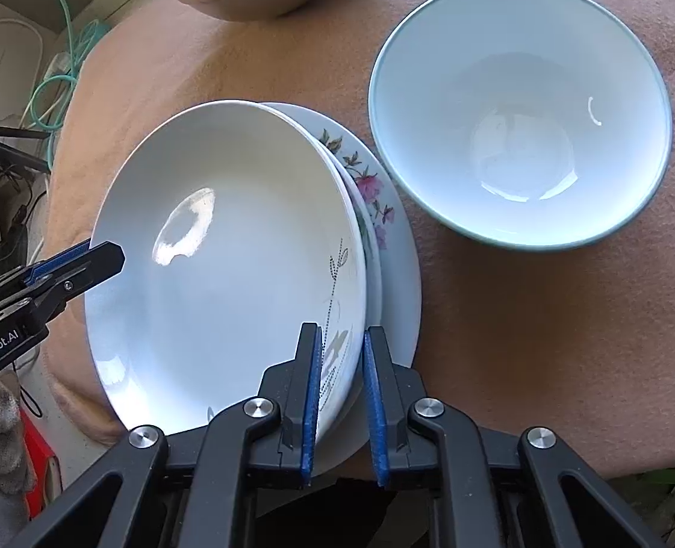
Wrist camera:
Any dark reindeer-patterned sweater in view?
no
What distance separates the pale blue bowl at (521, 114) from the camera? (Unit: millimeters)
126 mm
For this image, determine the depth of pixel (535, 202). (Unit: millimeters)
121 mm
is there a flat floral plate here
yes
